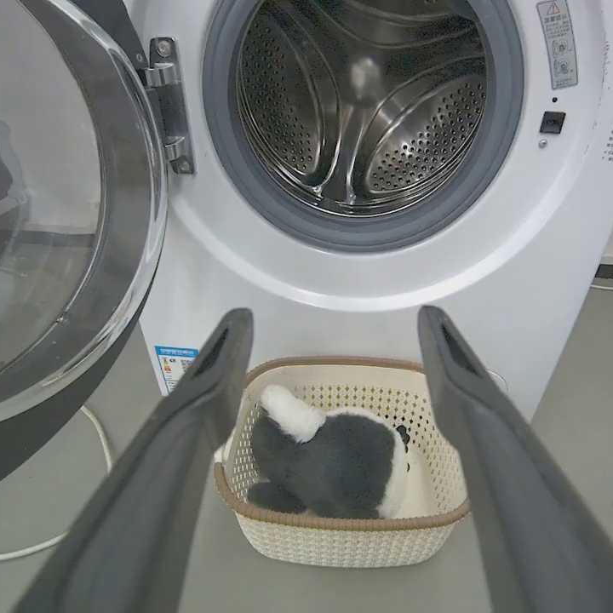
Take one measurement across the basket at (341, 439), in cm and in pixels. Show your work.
Physical size: about 25.7 cm
Endpoints: (341, 358), (341, 567)
Size in the image = 567 - 358 = 209 px
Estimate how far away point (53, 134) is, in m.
0.30
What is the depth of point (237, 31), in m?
0.41
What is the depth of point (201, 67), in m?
0.43
